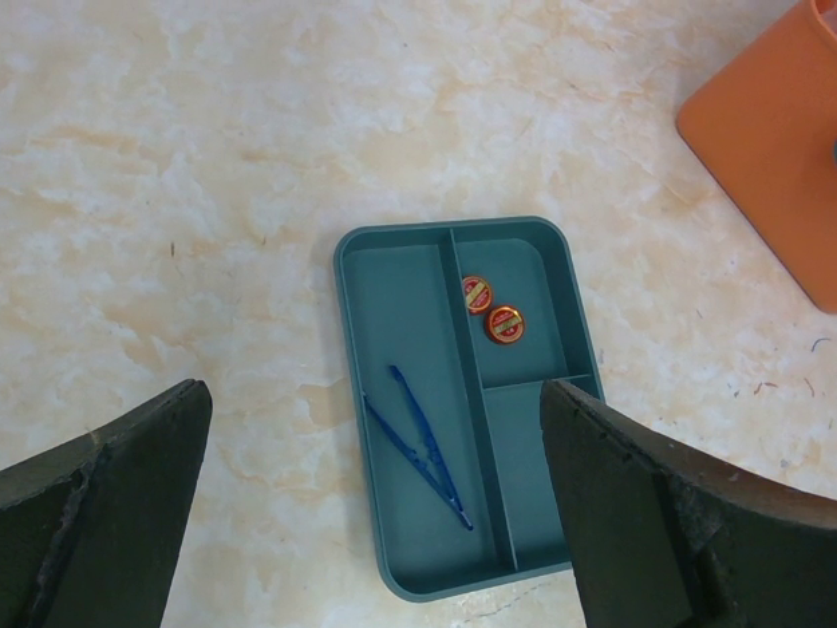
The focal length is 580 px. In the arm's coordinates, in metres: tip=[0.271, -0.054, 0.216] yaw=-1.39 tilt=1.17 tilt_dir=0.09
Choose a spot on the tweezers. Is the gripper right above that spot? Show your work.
Tweezers: pixel (443, 488)
Spot straight below the gripper: (305, 453)
Error right in the picture ≈ 0.084 m
Error up in the picture ≈ -0.019 m
Picture right, in the arm's axes = (cos(yaw), sin(yaw)) = (cos(-1.39), sin(-1.39)) = (0.180, -0.984)
Picture up, in the arm's axes = (-sin(yaw), cos(yaw)) = (0.984, 0.180)
Move = error right · picture right + error up · picture up = 0.084 · (0.180, -0.984) + (-0.019) · (0.984, 0.180) = (-0.004, -0.086) m
New position = tip + move = (0.271, -0.054) + (-0.004, -0.086) = (0.267, -0.140) m
Length of the move = √((-0.004)² + (-0.086)²) = 0.086 m
Lined up (within 0.02 m)? 0.086 ≥ 0.02, so no
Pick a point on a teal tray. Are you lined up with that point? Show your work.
Teal tray: pixel (403, 264)
Spot straight below the gripper: (305, 453)
Error right in the picture ≈ 0.060 m
Error up in the picture ≈ 0.121 m
Picture right, in the arm's axes = (cos(yaw), sin(yaw)) = (cos(-1.39), sin(-1.39)) = (0.180, -0.984)
Picture up, in the arm's axes = (-sin(yaw), cos(yaw)) = (0.984, 0.180)
Move = error right · picture right + error up · picture up = 0.060 · (0.180, -0.984) + 0.121 · (0.984, 0.180) = (0.130, -0.037) m
New position = tip + move = (0.271, -0.054) + (0.130, -0.037) = (0.401, -0.091) m
Length of the move = √(0.130² + (-0.037)²) = 0.135 m
Lined up (within 0.02 m)? 0.135 ≥ 0.02, so no
